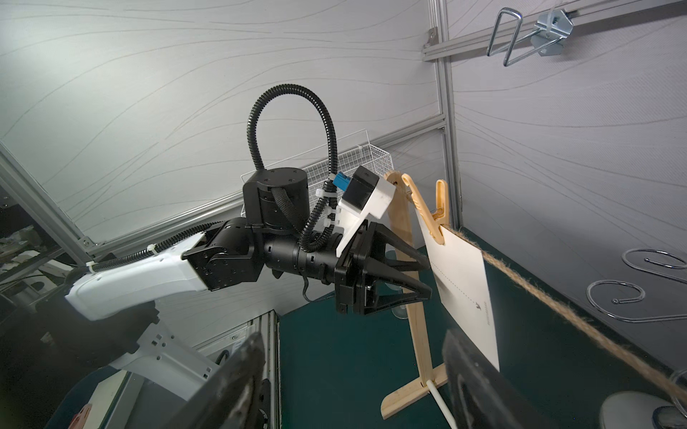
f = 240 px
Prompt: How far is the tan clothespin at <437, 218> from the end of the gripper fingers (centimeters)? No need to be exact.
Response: The tan clothespin at <437, 218> lies roughly 18 cm from the fingertips.

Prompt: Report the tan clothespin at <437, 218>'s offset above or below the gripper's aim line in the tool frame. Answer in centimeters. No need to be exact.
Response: The gripper's vertical error to the tan clothespin at <437, 218>, expressed in its own frame, is 3 cm down.

